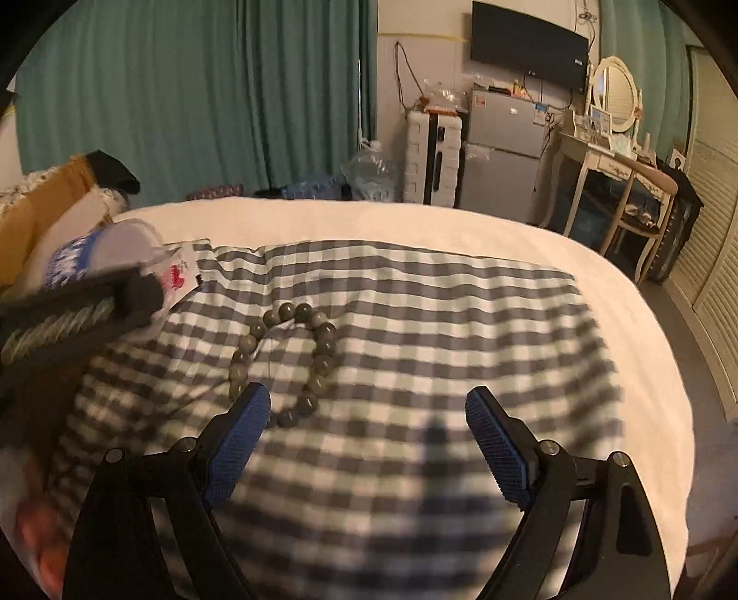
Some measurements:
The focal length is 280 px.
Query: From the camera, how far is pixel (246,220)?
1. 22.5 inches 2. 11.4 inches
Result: 2
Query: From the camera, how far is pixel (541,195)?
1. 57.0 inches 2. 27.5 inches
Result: 1
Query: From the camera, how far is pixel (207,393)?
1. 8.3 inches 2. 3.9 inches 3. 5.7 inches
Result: 3
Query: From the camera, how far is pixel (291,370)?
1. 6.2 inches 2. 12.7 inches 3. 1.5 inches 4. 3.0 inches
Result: 1
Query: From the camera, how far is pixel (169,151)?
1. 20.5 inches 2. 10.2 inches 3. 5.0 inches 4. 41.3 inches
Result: 4
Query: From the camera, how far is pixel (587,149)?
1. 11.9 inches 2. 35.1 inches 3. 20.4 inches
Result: 2
